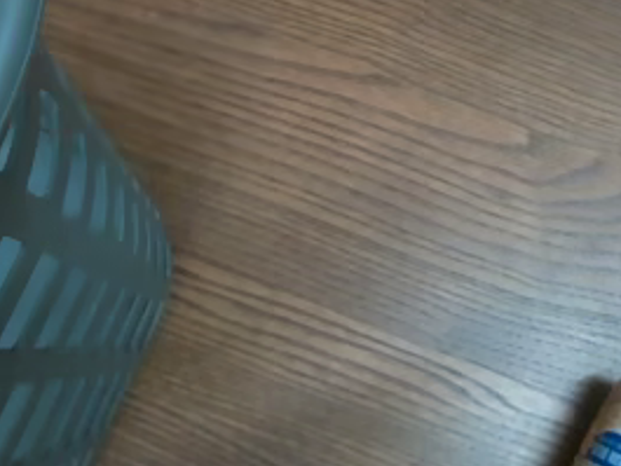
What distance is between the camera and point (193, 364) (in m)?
0.38

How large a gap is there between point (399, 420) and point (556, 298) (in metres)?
0.10

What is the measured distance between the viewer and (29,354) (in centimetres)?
21.1

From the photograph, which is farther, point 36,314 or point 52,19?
point 52,19

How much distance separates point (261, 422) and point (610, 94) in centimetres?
24.2

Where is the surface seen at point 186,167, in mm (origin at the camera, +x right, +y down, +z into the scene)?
(-60, -32, 396)

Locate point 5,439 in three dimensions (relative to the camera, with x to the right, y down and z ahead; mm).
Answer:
(-83, 57, 220)

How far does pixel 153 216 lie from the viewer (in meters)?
0.33

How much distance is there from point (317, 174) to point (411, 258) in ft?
0.21

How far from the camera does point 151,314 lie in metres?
0.33

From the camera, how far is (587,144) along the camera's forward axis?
37.8 cm

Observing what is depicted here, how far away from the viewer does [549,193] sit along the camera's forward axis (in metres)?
0.38

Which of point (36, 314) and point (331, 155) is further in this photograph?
point (331, 155)

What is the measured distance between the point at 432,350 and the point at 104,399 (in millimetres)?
151

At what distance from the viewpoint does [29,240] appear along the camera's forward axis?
18.5 centimetres

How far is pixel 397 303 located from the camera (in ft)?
1.22

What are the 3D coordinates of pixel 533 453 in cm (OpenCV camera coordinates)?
(10.8, 10.7, 35.2)

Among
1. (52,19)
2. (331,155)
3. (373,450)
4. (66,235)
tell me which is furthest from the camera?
(52,19)

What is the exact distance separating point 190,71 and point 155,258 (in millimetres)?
129

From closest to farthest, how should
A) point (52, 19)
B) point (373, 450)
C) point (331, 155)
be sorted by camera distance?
point (373, 450) → point (331, 155) → point (52, 19)

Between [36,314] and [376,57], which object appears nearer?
[36,314]

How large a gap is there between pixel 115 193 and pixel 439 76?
20.3cm

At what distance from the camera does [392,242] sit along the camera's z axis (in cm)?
37.8
